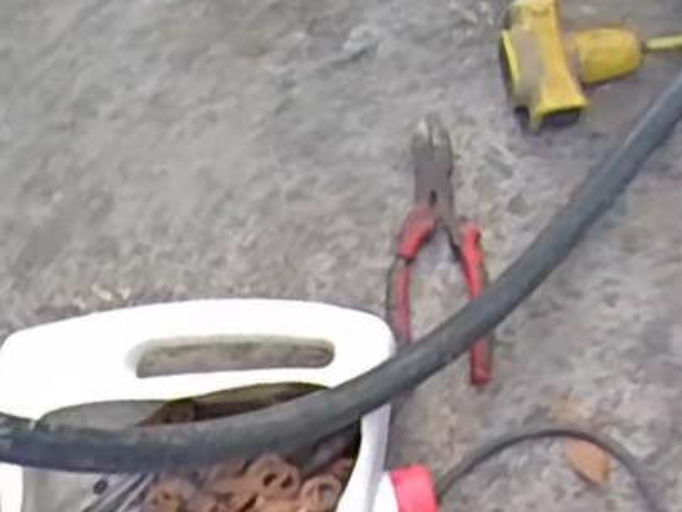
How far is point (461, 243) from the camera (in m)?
0.77
